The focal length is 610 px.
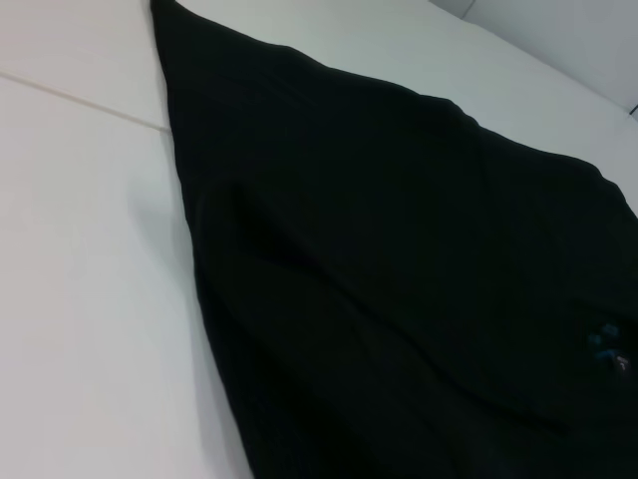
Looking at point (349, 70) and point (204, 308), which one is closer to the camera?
point (204, 308)

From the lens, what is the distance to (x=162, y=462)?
0.183 m

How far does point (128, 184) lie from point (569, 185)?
0.438m

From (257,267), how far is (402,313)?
78 millimetres

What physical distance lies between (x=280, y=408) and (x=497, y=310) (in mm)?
175

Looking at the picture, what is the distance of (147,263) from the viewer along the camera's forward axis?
0.236 metres

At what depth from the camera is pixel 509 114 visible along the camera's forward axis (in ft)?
2.195

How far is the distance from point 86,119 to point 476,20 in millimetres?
781

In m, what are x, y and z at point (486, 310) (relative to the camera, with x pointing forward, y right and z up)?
(0.340, 0.097, -0.038)

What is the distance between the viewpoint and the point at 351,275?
11.58 inches

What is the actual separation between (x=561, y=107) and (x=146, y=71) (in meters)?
0.655

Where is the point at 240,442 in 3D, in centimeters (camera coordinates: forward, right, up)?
(20.1, -2.4, -6.6)

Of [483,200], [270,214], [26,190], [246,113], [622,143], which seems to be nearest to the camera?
[26,190]

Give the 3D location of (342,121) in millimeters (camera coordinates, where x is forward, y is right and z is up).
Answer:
(425, 21, 85)

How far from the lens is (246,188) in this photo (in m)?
0.293

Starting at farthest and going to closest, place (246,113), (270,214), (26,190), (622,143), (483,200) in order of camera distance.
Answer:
(622,143)
(483,200)
(246,113)
(270,214)
(26,190)

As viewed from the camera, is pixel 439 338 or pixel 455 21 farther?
pixel 455 21

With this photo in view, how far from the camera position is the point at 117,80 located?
31.7 centimetres

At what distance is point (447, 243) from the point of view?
0.371 metres

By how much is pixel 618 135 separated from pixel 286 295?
797 millimetres

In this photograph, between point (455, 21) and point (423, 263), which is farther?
point (455, 21)

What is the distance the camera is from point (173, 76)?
0.345 meters

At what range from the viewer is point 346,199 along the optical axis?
1.145 feet
